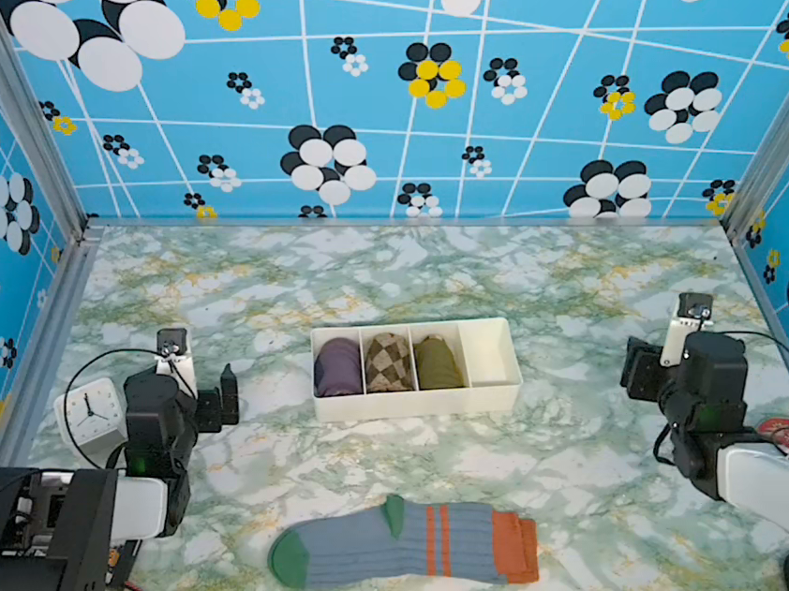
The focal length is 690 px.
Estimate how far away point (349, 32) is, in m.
0.99
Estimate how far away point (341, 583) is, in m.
0.84
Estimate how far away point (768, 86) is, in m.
1.05
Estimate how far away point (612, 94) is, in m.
1.08
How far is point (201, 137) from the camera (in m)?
1.14
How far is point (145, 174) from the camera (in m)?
1.18
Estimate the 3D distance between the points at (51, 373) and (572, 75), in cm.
90.9
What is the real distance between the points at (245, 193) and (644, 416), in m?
0.74
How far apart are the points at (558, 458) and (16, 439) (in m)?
0.77
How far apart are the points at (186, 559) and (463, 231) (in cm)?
69.0
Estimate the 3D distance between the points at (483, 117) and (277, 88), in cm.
32.9
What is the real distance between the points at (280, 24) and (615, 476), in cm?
77.9
